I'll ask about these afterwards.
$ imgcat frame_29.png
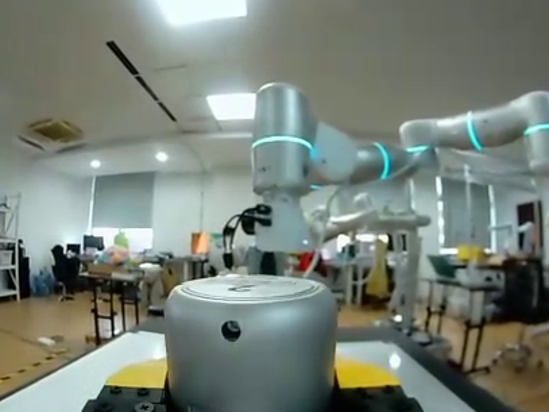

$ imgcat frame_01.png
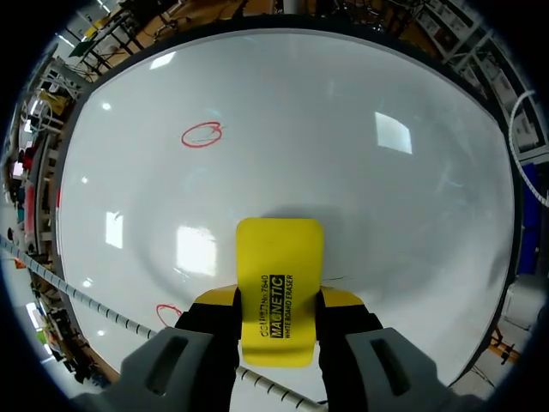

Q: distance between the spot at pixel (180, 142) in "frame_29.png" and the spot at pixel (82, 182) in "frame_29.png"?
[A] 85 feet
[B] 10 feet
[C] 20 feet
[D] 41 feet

B

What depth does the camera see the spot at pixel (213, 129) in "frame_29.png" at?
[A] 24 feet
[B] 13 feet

B

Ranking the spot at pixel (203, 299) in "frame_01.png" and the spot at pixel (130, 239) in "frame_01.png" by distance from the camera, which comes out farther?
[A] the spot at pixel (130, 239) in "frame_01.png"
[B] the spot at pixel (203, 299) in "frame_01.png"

A

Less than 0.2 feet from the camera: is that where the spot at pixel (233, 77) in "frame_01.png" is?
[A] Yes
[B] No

B

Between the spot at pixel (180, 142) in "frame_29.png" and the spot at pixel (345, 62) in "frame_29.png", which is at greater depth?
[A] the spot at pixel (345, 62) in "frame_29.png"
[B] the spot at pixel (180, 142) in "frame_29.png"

B

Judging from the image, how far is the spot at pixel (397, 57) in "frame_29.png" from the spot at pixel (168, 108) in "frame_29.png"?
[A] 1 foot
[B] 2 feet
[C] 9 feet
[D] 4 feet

C

